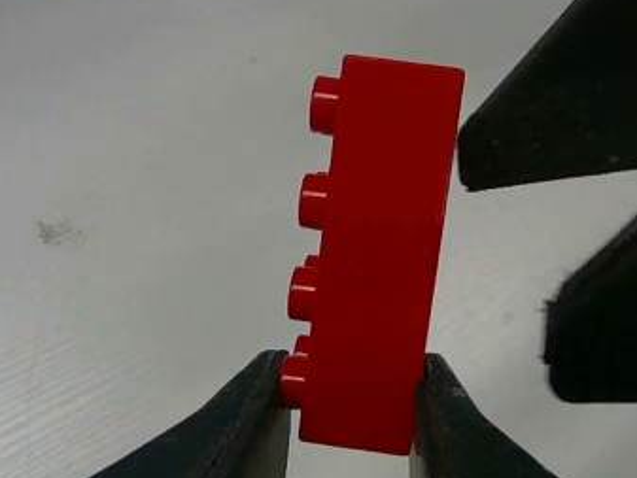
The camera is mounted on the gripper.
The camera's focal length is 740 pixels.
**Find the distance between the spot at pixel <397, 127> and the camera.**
about 114 mm

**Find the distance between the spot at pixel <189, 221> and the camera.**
about 371 mm

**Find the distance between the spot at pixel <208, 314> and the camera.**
about 356 mm

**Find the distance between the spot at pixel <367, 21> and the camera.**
about 433 mm

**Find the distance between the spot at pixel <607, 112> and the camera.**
about 150 mm

